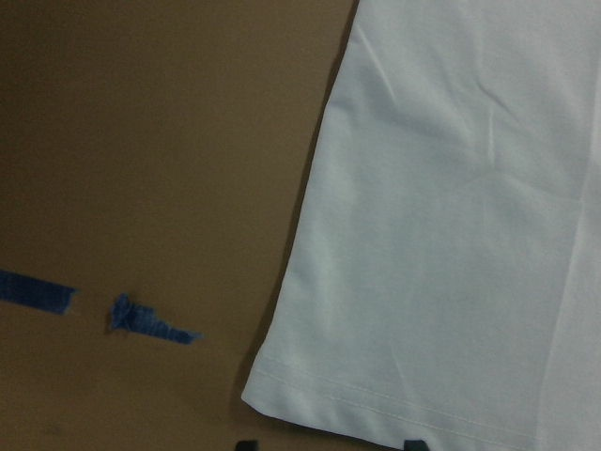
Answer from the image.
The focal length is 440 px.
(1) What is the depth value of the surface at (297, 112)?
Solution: Roughly 19.1 centimetres from the viewpoint.
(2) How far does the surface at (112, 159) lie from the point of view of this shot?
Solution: Around 16.9 centimetres.
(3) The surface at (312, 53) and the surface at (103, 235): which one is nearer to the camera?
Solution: I'd say the surface at (103, 235).
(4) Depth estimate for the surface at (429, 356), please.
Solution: I'd estimate 19.7 centimetres.
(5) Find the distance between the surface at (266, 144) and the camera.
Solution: That's 18.6 centimetres.
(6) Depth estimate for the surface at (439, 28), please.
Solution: It's 21.4 centimetres away.
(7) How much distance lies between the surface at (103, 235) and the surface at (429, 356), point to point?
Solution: Looks like 14.7 centimetres.
